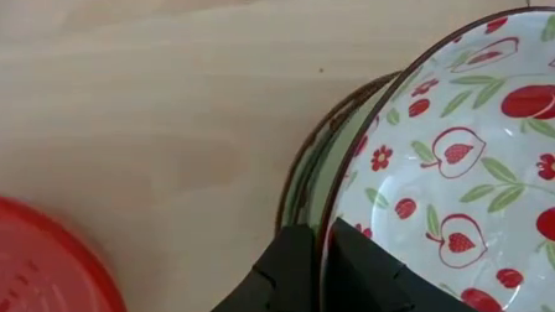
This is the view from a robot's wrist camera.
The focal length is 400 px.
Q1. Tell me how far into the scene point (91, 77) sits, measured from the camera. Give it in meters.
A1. 0.176 m

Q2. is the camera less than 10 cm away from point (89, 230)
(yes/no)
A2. No

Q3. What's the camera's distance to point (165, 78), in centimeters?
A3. 18.3 cm

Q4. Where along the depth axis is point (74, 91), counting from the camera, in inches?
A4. 6.9 in

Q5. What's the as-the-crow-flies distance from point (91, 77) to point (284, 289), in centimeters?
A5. 14.9 cm

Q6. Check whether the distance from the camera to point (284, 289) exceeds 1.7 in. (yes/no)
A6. Yes

